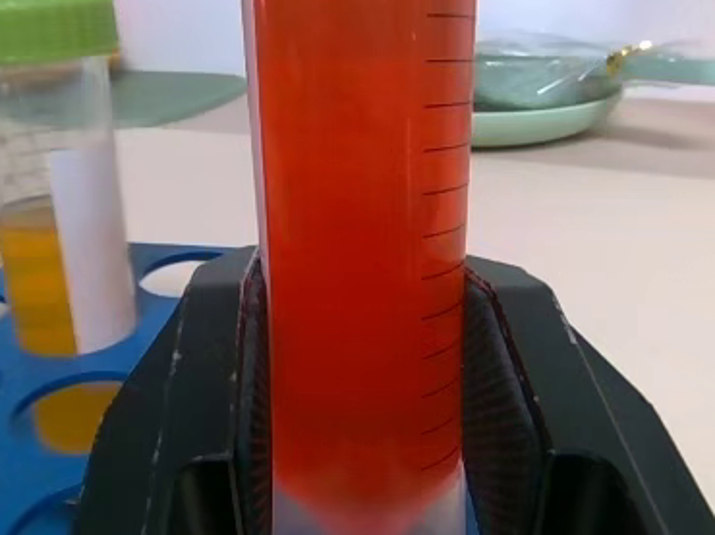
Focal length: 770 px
Question: Given the green-capped yellow tube at [45, 196] and the surface at [321, 116], return the one farther from the camera.
Answer: The green-capped yellow tube at [45, 196] is the more distant one.

Question: The surface at [271, 93] — depth? Measure in centimeters. No need to be exact.
Answer: Depth: 9 cm.

Question: I'd like to know the distance between the upright red-filled tube at [358, 196] and the surface at [12, 72]. Measure in centimeters. No need to be exact.
Answer: Close to 10 cm.

Question: At what distance from the camera does the surface at [12, 72] appear? Measure in centimeters. No need to be exact.
Answer: Somewhere near 14 cm.

Question: For my depth test, please say which of the surface at [588, 109] and the upright red-filled tube at [358, 196] is the farther object.
Answer: The surface at [588, 109].

Question: Quick one: depth of the surface at [379, 16]? Measure in centimeters. No need to be exact.
Answer: Around 8 cm.

